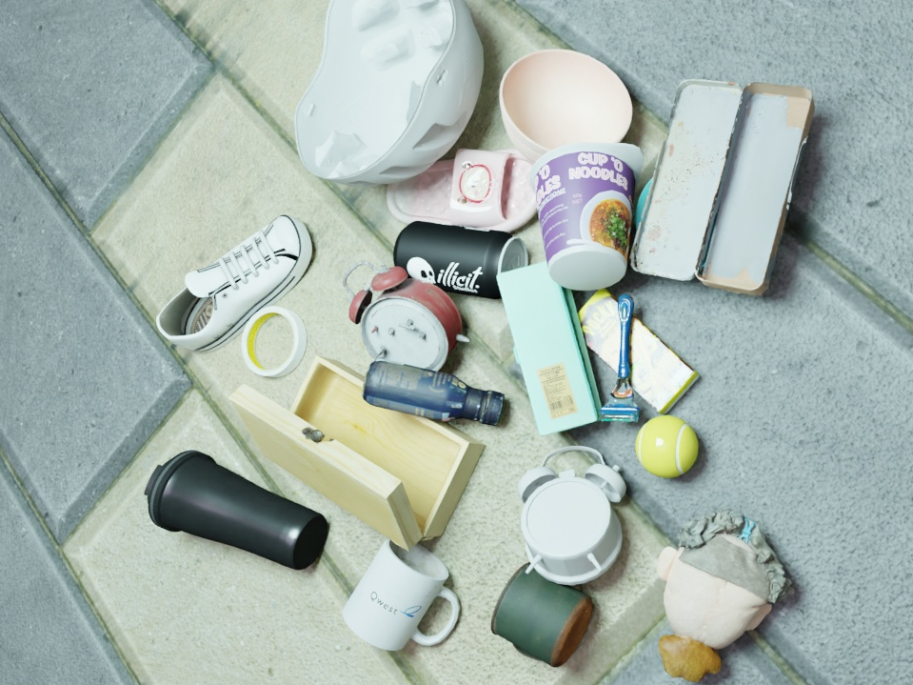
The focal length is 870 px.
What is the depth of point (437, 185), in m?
1.04
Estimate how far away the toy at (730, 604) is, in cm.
87.4
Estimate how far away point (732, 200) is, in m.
0.88
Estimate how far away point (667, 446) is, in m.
0.89
